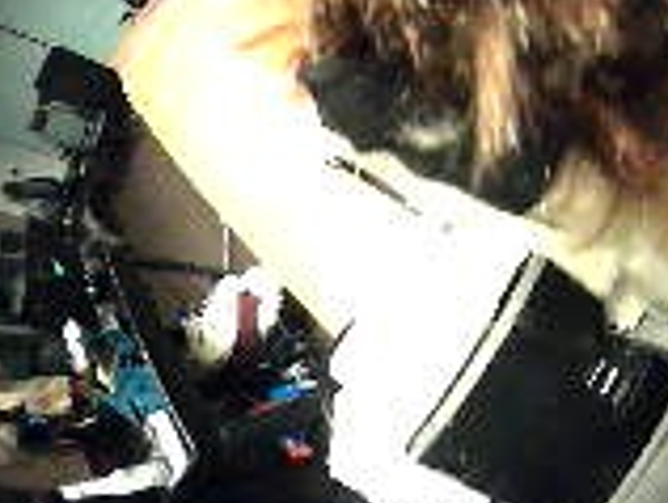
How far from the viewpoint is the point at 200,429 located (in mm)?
622

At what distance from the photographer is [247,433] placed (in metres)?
0.642

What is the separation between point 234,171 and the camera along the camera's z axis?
80.7 centimetres

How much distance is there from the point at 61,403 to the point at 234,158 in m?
0.933

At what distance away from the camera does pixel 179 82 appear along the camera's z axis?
1.136 m

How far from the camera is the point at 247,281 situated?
1363 mm

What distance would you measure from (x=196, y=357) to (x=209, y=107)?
1.073 meters

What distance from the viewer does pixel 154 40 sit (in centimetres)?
154.3

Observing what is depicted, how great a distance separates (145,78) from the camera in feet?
4.723

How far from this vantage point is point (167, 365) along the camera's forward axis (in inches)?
29.29

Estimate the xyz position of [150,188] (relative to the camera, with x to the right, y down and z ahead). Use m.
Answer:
(-1.839, -0.646, 2.860)

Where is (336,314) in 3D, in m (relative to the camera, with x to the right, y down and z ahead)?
(0.004, 0.115, 0.567)

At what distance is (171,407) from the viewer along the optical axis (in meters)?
0.615

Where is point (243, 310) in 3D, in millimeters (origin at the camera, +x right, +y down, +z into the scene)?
(-372, 244, 1259)
